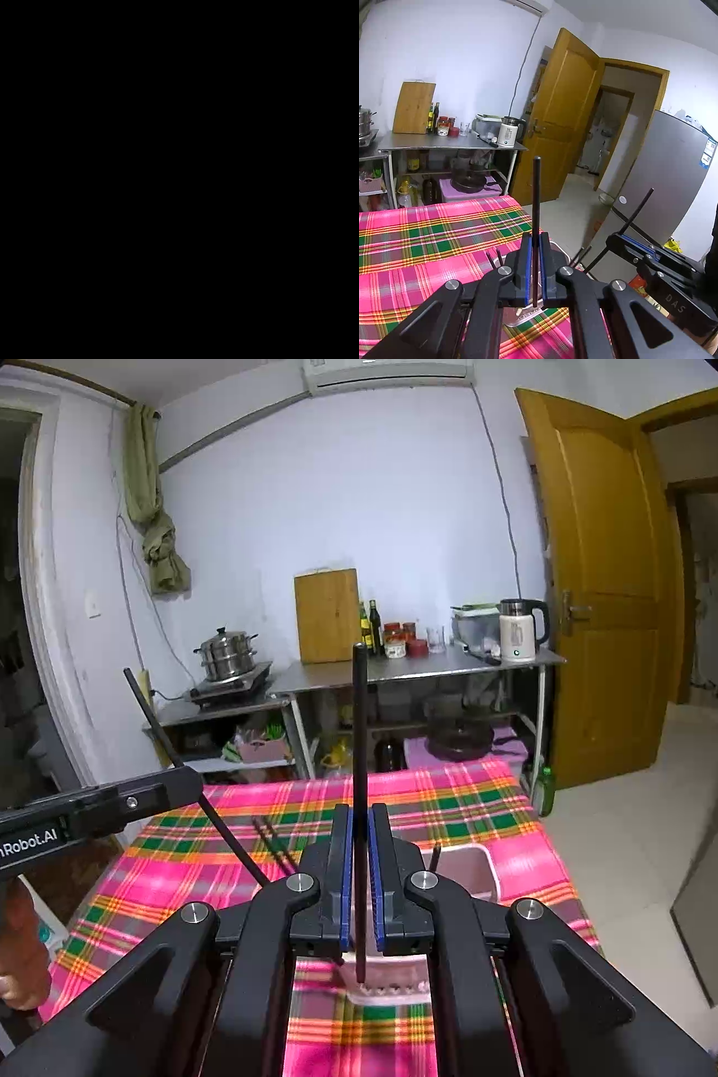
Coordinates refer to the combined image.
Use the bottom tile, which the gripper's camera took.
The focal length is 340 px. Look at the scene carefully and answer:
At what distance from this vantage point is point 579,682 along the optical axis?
1299mm

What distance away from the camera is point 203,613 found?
1.649 m

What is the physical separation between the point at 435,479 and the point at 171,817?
1.745 meters

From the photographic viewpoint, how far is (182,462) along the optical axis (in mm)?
1295

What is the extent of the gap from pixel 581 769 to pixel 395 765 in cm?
100.8

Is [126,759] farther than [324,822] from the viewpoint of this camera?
Yes

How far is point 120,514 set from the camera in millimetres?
1112

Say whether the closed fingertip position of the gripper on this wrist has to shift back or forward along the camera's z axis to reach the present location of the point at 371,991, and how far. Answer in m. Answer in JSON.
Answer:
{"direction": "forward", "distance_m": 0.127}

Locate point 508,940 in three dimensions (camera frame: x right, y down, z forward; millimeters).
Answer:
(35, 52, 61)

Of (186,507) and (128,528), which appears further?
(186,507)

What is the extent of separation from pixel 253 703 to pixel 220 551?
0.898 meters

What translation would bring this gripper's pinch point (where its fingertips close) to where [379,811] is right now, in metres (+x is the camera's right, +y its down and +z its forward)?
(0.007, -0.009, -0.015)

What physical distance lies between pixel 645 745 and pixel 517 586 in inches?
46.09

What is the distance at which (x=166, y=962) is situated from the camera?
0.049 meters

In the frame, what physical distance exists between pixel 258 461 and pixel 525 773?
2.055 meters

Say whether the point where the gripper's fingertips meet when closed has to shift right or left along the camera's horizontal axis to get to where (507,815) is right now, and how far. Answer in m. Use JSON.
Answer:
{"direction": "right", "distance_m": 0.244}

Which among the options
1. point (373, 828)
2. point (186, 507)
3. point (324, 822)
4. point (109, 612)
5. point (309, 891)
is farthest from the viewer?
point (186, 507)

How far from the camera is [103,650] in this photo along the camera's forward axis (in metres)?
1.118

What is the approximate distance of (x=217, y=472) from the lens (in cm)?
134.1

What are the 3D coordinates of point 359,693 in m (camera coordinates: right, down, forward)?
(0.000, -0.007, 0.099)

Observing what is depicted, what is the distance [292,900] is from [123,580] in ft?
5.675

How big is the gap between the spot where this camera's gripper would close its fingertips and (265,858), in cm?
43.9

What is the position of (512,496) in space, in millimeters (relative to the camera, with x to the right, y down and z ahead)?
(773, -1133, 1328)

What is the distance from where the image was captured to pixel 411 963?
0.221 metres

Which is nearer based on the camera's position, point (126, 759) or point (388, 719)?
point (126, 759)

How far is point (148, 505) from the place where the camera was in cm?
117.6

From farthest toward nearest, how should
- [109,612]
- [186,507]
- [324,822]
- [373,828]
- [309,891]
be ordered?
[186,507] → [109,612] → [324,822] → [373,828] → [309,891]
